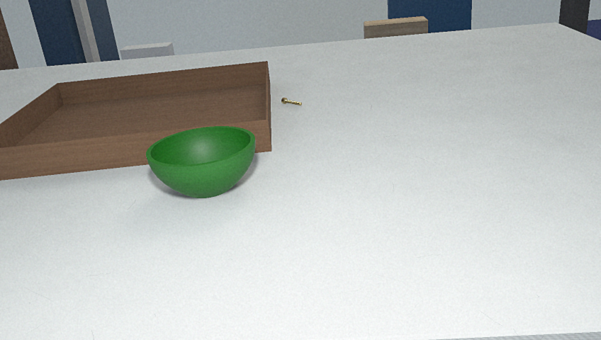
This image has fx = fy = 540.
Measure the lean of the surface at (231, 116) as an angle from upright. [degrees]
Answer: about 90 degrees
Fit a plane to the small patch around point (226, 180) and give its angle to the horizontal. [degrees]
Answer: about 58 degrees
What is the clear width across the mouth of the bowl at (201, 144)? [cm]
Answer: about 8.1 cm
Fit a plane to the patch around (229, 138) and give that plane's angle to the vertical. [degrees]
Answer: about 15 degrees
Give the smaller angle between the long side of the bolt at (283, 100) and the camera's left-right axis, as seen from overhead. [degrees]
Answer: about 45 degrees
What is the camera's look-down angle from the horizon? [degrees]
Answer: about 24 degrees
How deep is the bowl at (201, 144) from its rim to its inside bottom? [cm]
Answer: about 3.6 cm
